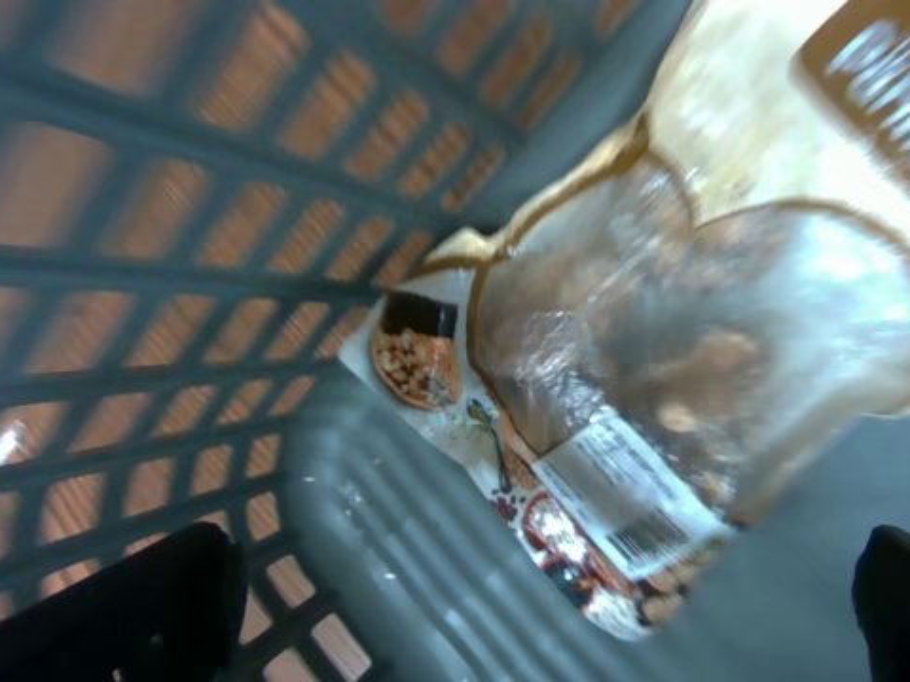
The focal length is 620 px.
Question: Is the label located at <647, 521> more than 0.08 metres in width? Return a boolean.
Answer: false

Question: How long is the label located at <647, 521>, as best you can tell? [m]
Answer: around 0.048 metres

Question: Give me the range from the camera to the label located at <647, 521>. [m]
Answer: around 0.183 metres

